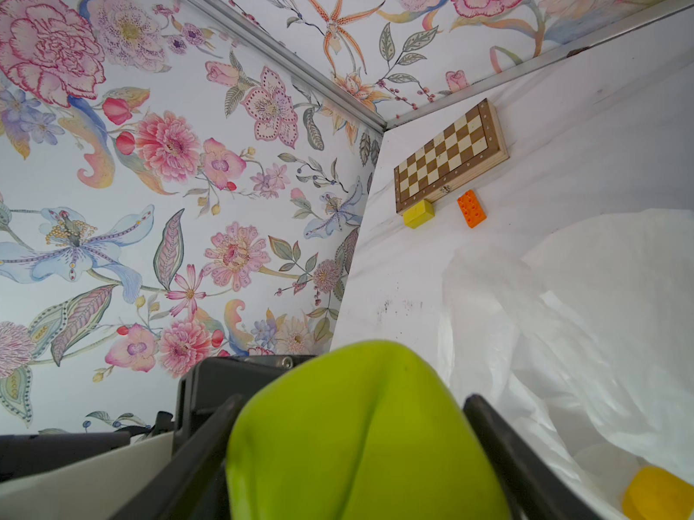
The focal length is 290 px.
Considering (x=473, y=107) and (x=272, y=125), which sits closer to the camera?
(x=473, y=107)

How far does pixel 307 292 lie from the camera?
32.07 inches

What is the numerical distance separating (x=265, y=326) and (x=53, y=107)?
22.44 inches

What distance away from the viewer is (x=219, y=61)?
638mm

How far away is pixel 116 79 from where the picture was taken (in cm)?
55.1

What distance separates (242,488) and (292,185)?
2.413ft

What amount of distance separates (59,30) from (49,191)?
26.5 centimetres

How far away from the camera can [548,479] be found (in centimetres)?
6.2

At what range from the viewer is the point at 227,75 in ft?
2.130

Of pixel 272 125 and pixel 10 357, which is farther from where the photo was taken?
pixel 272 125

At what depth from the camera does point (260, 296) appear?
0.745m

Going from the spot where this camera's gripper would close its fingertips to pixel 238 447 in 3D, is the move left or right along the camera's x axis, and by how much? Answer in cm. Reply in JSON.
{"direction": "left", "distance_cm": 2.9}

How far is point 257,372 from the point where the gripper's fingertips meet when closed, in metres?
0.046

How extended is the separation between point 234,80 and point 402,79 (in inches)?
15.44

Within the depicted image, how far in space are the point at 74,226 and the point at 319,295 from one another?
0.537m

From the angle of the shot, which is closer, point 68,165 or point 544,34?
point 544,34

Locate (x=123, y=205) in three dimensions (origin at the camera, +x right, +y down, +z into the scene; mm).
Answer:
(-441, -102, 580)

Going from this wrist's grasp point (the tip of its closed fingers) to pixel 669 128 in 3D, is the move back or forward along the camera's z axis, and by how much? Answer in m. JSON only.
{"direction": "forward", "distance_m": 0.234}

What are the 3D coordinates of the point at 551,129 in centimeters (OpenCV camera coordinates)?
(32.3, -19.3, 44.4)

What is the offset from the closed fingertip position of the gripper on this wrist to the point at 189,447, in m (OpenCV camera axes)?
(-0.039, -0.003, -0.023)

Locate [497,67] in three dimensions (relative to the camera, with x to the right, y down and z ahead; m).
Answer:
(0.305, -0.365, 0.567)

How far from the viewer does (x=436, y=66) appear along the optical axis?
60.8cm

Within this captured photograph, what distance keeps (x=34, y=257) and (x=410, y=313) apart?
0.689m

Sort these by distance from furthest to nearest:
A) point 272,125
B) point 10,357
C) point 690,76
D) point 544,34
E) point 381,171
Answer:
point 381,171 → point 272,125 → point 10,357 → point 544,34 → point 690,76

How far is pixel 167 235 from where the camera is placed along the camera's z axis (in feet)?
2.049

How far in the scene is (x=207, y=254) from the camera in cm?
67.1

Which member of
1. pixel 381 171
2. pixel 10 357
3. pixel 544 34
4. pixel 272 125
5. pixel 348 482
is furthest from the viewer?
pixel 381 171
